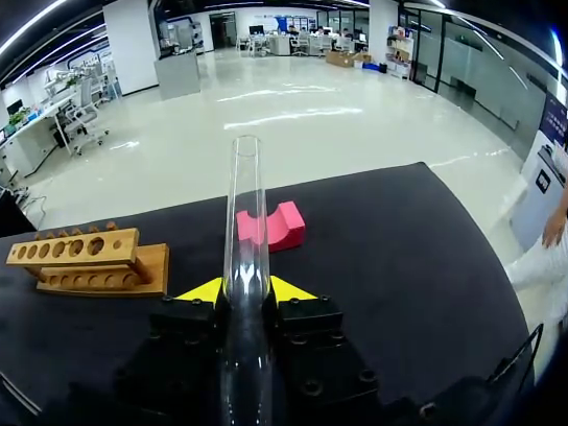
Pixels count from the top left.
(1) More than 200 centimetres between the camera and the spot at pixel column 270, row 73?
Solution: yes
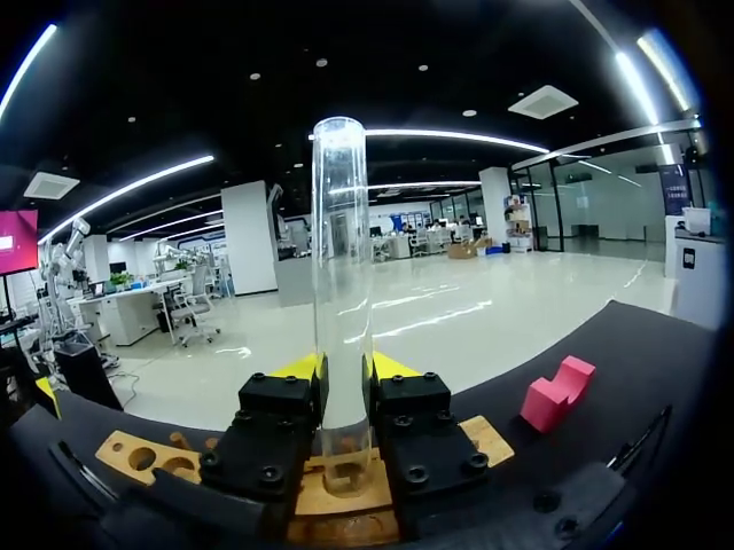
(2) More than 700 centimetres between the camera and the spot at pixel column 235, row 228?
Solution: no
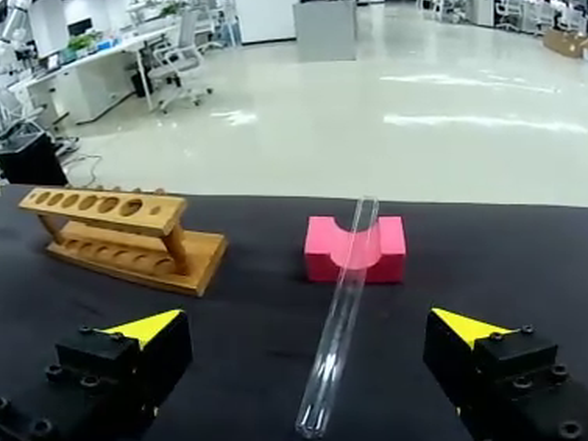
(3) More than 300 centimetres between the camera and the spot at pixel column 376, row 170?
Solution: no
